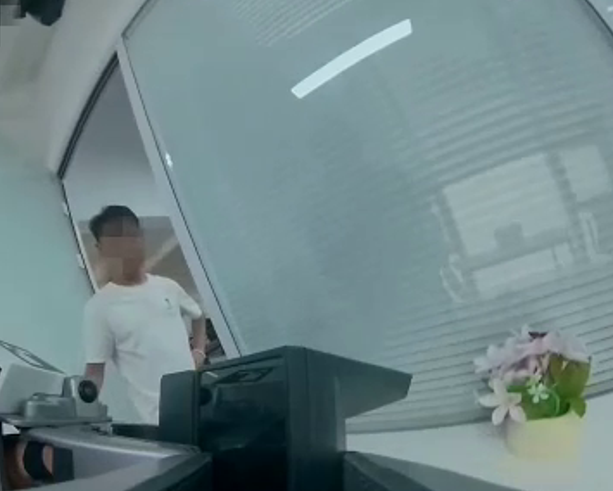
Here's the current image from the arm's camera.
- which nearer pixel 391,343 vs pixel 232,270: pixel 391,343
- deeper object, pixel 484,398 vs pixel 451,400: pixel 451,400
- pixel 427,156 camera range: 478 mm
